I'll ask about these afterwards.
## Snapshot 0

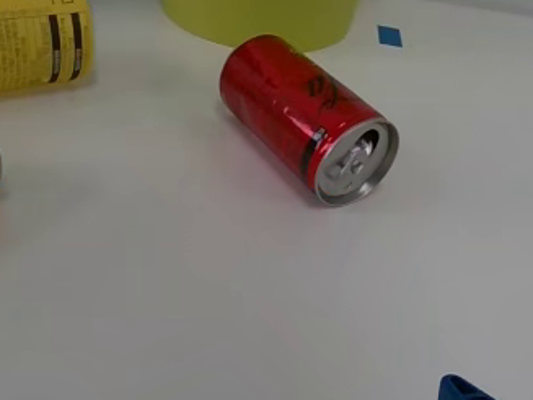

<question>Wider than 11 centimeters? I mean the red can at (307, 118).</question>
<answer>no</answer>
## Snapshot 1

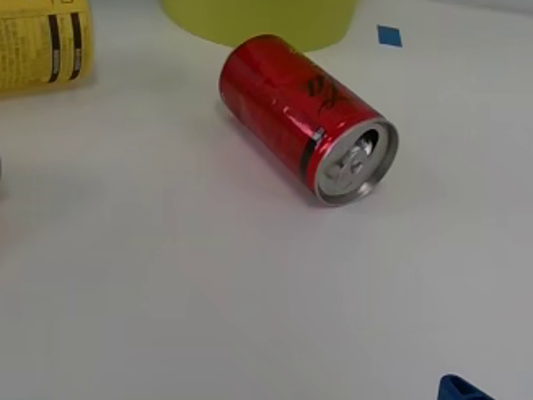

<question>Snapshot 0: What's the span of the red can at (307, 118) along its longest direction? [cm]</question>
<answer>I make the red can at (307, 118) about 11.0 centimeters.</answer>
